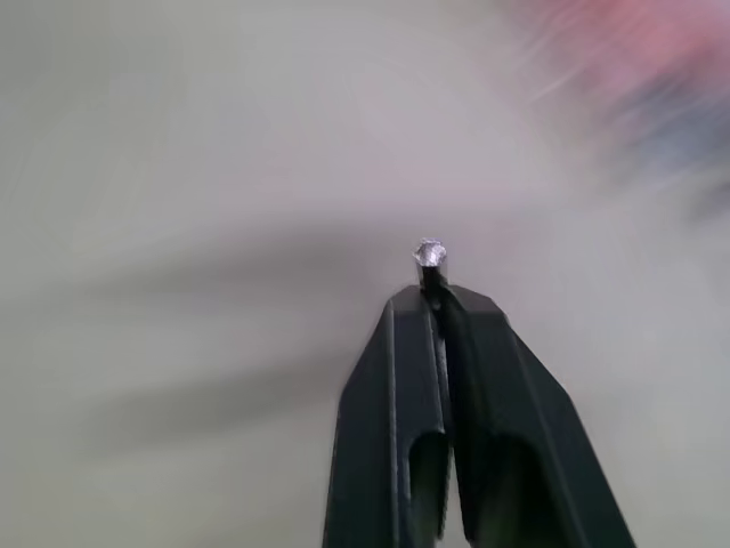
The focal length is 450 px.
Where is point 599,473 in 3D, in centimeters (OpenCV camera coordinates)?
(3.1, 2.6, 5.8)

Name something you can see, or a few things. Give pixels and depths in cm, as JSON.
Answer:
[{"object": "loose hex key", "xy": [430, 255], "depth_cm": 9.6}]

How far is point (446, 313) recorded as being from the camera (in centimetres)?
8.0

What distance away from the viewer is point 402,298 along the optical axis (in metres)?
0.088

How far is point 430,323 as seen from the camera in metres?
0.076

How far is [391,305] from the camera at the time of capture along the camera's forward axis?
83mm

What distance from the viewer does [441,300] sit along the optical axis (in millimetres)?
86

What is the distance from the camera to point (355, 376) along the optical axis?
68mm

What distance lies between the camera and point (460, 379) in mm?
69

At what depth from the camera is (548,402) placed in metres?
0.063
